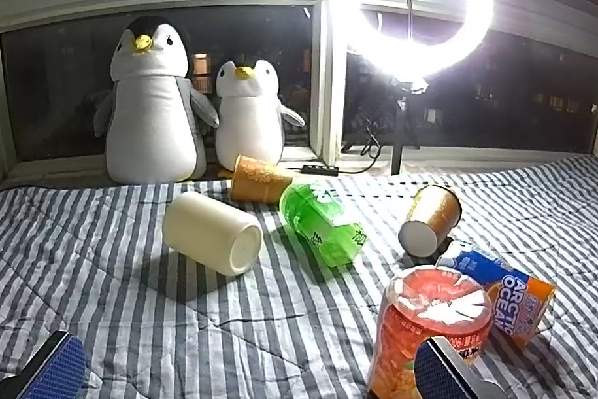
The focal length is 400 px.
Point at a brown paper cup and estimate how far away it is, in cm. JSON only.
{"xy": [257, 182], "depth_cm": 58.5}
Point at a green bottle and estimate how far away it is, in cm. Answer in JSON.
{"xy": [312, 208], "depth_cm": 48.3}
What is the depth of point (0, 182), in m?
0.760
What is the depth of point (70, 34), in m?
0.691
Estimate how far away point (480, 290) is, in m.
0.267
